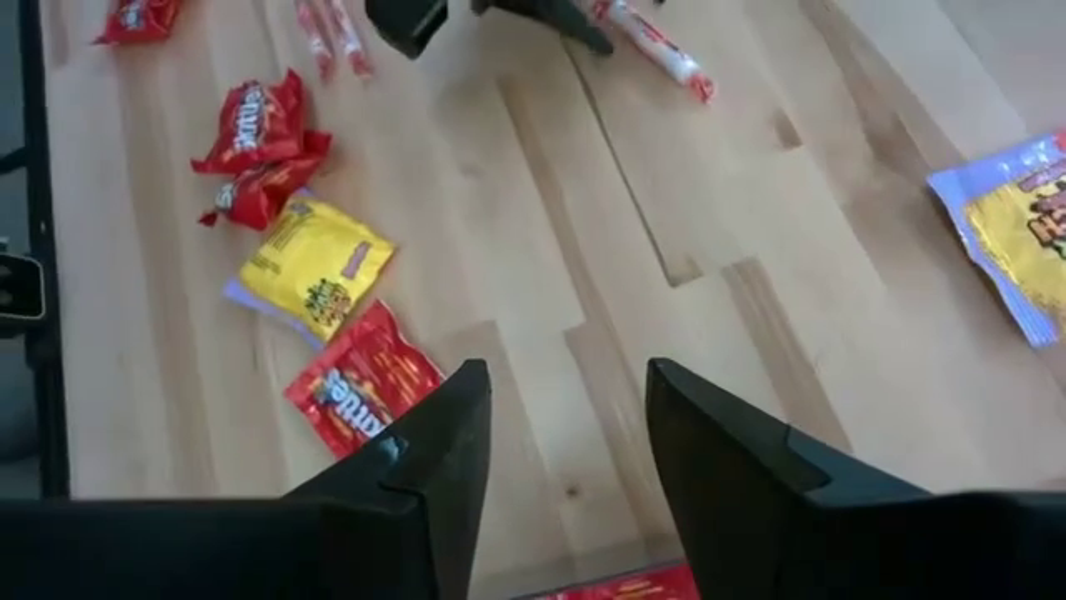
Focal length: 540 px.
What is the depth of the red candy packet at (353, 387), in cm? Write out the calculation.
Actual size ≈ 6.4 cm
Endpoints: (312, 422), (406, 343)
Size in the image = √((406 − 312)² + (422 − 343)²) = 123 px
Distance from the camera = focal length × actual size ÷ size in the image = 540 × 6.4 ÷ 123 = 28.1 cm
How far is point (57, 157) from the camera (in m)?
0.383
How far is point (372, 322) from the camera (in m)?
0.289
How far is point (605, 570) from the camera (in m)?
0.241
